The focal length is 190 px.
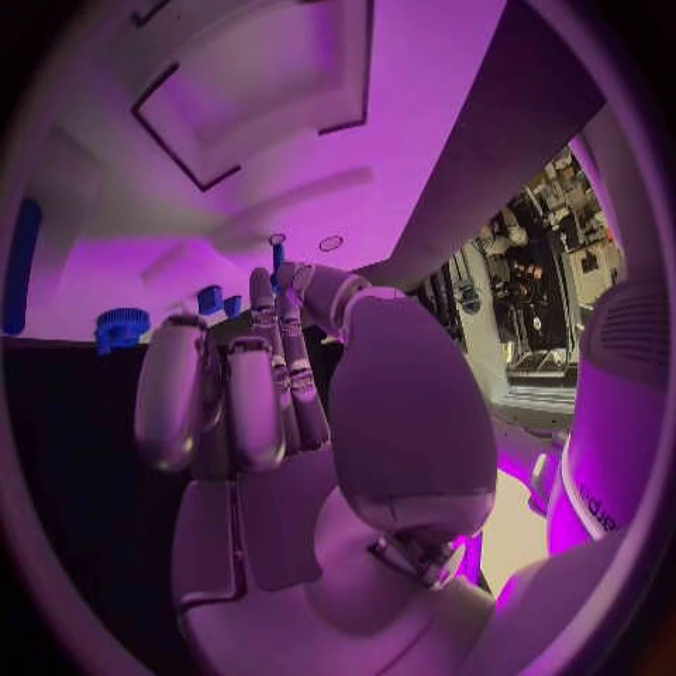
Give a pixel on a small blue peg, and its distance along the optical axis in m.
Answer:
(278, 252), 0.133 m

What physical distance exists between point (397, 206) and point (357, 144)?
8.0 centimetres

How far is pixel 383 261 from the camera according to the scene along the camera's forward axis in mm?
274

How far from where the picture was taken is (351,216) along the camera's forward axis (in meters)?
0.144

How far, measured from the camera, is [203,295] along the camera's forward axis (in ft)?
0.499

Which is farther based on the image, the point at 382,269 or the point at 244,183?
the point at 382,269

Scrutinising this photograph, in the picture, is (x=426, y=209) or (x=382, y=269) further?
(x=382, y=269)

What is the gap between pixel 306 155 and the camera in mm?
79

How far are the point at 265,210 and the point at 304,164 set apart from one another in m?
0.035

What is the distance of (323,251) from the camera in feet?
0.587

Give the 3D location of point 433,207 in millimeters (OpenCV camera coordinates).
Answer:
(103, -107, 165)

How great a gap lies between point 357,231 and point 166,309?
20.8cm

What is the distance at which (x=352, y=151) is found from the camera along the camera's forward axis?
0.085 meters

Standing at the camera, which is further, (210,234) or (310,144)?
(210,234)

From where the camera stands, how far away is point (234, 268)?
0.488 feet

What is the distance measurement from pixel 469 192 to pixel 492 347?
320.2 centimetres

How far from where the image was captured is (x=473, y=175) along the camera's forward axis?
0.122 meters

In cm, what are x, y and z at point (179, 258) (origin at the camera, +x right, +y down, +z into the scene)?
(-11.2, -4.6, 10.7)
